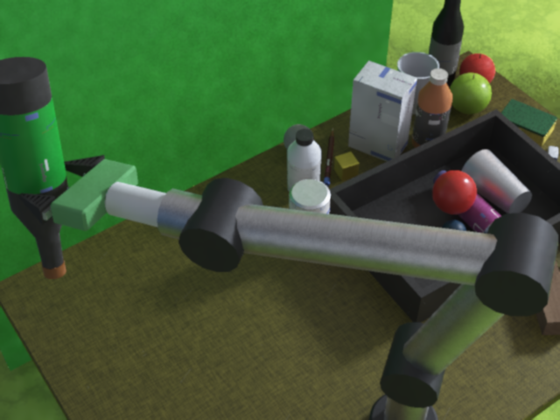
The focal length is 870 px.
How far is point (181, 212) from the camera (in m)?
1.006
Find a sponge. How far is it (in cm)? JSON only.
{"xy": [530, 121], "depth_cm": 164.9}
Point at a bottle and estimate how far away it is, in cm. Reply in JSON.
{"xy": [303, 158], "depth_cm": 149.6}
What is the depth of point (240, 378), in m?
1.327
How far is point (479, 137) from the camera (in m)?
1.618
